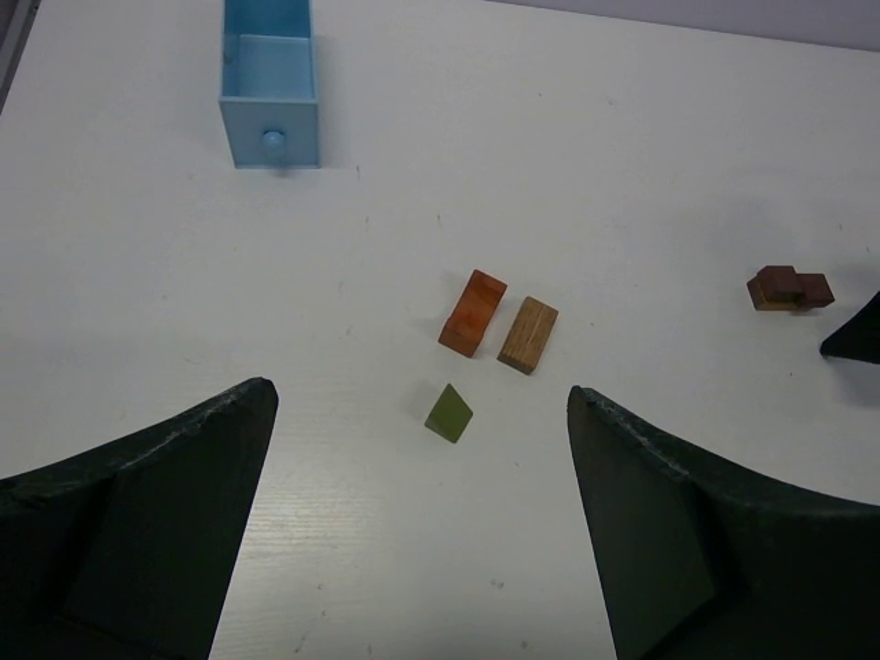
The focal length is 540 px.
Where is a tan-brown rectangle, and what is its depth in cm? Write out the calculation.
Pixel: (527, 333)
Edges: (510, 327), (545, 343)
Apparent size = √((545 − 510)² + (343 − 327)²) = 38 px
Real size ≈ 3.1 cm
Distance = focal length × real size / apparent size = 540 × 3.1 / 38 = 44.1 cm
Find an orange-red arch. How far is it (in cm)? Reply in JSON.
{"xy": [472, 314], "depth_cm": 43.1}
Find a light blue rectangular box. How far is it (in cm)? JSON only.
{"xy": [272, 80], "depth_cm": 50.8}
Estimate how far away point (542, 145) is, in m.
0.540
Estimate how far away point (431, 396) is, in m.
0.412
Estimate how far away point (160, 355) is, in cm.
38.8
